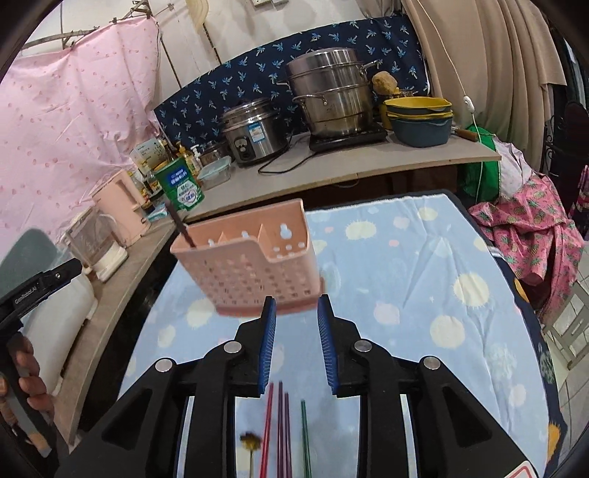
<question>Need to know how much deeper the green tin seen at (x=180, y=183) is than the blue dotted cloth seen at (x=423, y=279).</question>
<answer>Approx. 0.400 meters</answer>
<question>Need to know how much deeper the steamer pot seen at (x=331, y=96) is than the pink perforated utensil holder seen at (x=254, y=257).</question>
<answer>Approx. 0.344 meters</answer>
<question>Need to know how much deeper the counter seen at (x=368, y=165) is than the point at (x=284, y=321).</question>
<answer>Approx. 0.267 meters</answer>
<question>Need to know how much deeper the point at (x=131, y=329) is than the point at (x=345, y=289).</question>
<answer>Approx. 0.236 meters</answer>
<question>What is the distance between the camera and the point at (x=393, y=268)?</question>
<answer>Approx. 0.332 meters</answer>
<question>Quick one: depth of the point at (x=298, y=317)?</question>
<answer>Approx. 0.318 meters</answer>
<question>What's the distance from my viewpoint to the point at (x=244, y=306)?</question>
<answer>Approx. 0.334 meters</answer>
